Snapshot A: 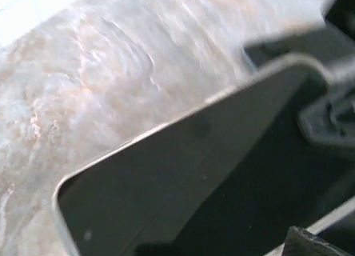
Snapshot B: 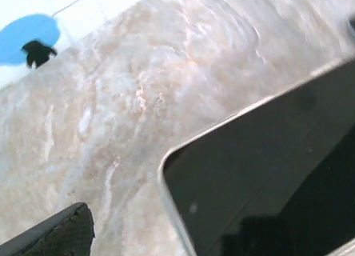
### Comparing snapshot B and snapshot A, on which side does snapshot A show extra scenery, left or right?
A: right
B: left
A: right

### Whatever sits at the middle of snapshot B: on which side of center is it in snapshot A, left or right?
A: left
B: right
A: left

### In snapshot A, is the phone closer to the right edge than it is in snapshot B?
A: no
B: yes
A: no

